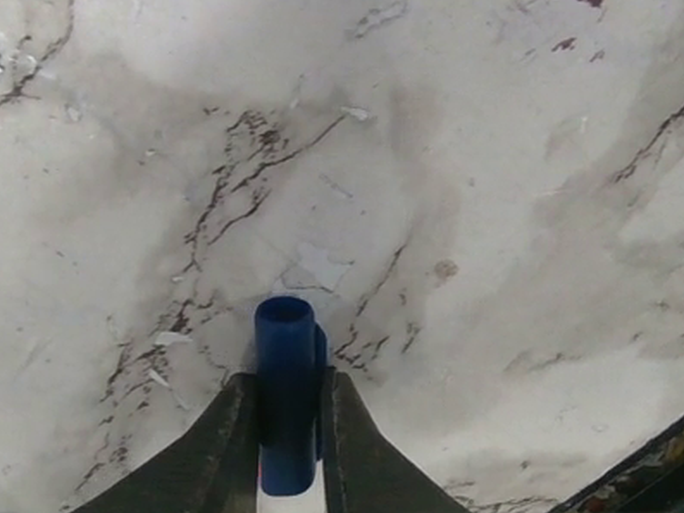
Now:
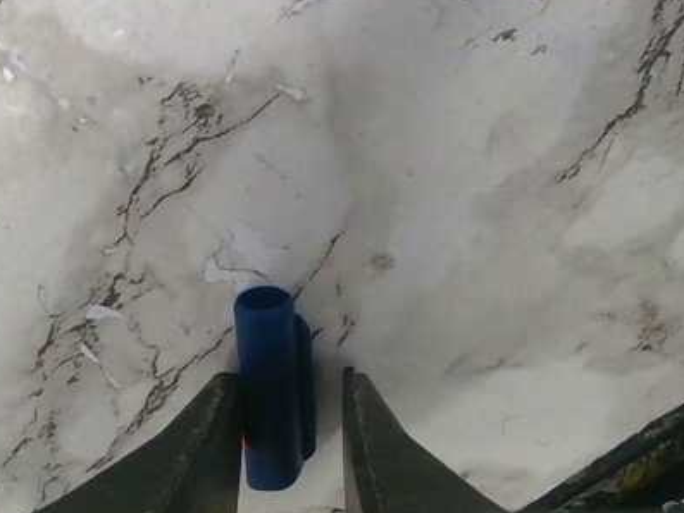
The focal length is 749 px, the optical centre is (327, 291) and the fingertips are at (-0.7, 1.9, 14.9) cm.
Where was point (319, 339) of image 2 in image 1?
[384, 348]
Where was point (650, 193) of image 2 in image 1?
out of view
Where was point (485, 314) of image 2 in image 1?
[543, 312]
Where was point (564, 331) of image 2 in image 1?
[619, 323]
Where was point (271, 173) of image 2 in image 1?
[336, 192]
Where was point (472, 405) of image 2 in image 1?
[532, 399]
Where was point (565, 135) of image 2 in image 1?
[622, 136]
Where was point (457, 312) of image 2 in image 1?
[517, 312]
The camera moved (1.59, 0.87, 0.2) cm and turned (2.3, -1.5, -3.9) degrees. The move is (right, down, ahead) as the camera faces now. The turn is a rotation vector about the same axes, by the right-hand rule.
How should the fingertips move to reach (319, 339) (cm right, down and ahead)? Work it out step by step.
Same point in image 1: (384, 348)
Lens distortion: small
With the camera's turn undone = (384, 348) rotated by (-2.3, 1.5, 3.9) degrees = (399, 383)
Disparity in x = 399 − 319 = 80 px
Pixels from centre = 399 − 327 = 72 px
Depth = (focal length × move right − pixels from centre × move ahead) ÷ disparity = (749 × 1.59 − 72 × 0.2) ÷ 80 = (1190.91 − 14.4) ÷ 80 = 1176.51 ÷ 80 = 14.7 cm
Right of the camera = (x − centre x) × depth ÷ focal length = (319 − 327) × 14.7 ÷ 749 = -0.2 cm
Down from the camera = (y − centre y) × depth ÷ focal length = (339 − 291) × 14.7 ÷ 749 = 0.9 cm
From the fingertips = (right, down, depth) − fingertips = (-0.2, 0.9, 14.7) − (-0.7, 1.9, 14.9) = (0.5, -1.0, -0.2) cm
Between the fingers? maybe
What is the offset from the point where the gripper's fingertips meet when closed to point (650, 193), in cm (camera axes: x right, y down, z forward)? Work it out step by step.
Same point in image 1: out of view, so can't triangulate
Estimated depth ≈ 13.5 cm
Right of the camera = (x − centre x) × depth ÷ focal length = (650 − 327) × 13.5 ÷ 749 = 5.8 cm
Down from the camera = (y − centre y) × depth ÷ focal length = (193 − 291) × 13.5 ÷ 749 = -1.8 cm
From the fingertips = (right, down, depth) − fingertips = (5.8, -1.8, 13.5) − (-0.7, 1.9, 14.9) = (6.5, -3.7, -1.4) cm
Between the fingers? no
